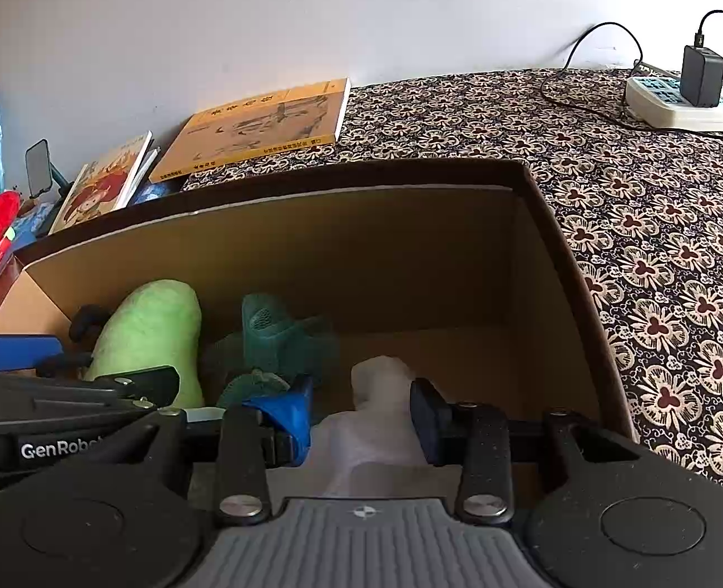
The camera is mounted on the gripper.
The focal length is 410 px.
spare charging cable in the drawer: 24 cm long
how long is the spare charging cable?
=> 24 cm
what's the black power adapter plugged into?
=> the white power strip
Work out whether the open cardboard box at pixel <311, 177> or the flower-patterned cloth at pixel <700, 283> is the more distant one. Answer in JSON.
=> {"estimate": "flower-patterned cloth"}
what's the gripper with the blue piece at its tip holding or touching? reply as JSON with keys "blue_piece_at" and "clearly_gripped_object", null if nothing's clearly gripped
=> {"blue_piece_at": "left fingertip", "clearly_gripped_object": null}
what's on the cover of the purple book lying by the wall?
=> no purple book there, the one lying by the wall is orange-yellow
